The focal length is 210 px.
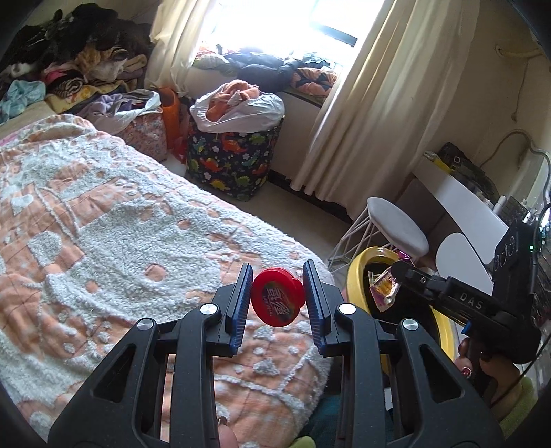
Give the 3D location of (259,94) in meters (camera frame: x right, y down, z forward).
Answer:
(-0.087, -0.673, 1.006)

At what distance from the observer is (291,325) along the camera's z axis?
0.218 metres

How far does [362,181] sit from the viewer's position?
4.177 feet

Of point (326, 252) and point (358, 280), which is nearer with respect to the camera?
point (358, 280)

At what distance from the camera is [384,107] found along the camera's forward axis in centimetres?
100.8

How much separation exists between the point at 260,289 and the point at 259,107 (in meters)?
1.013

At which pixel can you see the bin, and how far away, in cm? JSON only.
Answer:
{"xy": [358, 265], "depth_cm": 28.3}

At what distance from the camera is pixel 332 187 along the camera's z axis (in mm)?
1332

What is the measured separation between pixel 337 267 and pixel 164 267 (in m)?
1.036

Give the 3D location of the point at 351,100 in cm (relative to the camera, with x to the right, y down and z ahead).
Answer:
(42.5, -66.4, 100.2)

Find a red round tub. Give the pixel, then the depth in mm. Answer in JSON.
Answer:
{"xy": [277, 296], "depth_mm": 106}

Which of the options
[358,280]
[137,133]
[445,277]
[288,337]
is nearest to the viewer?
[288,337]

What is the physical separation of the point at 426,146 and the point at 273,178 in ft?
3.596

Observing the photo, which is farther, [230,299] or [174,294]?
[174,294]

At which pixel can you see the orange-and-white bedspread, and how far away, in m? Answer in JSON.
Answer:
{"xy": [103, 224], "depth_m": 0.198}

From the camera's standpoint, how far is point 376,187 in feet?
3.987

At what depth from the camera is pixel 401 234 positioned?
0.712 meters

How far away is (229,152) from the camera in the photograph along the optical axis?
102.9 cm

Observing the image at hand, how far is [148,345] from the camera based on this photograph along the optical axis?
0.052m

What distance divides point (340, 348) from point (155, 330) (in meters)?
0.067
